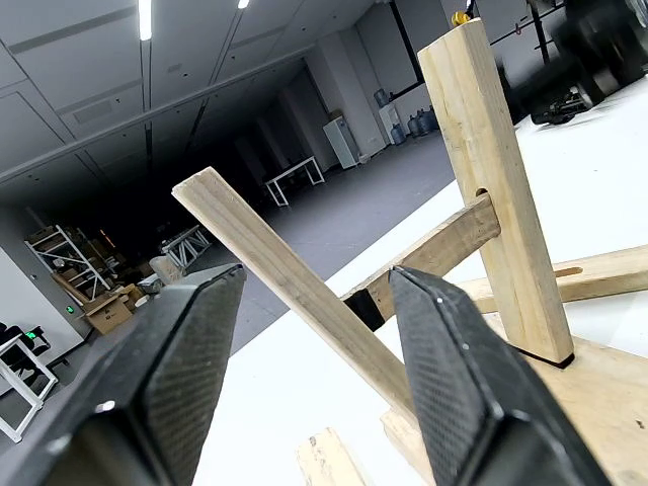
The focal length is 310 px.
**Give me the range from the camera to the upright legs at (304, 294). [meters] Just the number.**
0.149

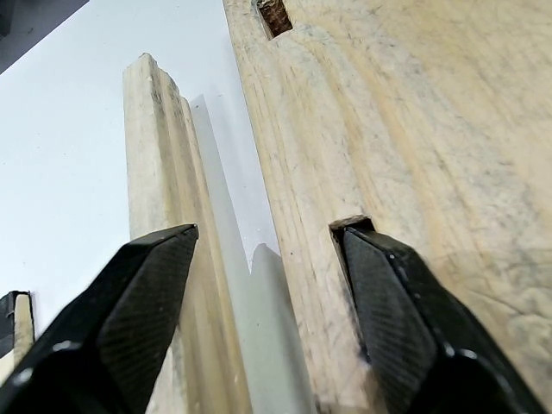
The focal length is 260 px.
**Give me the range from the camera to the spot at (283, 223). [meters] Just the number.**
0.098

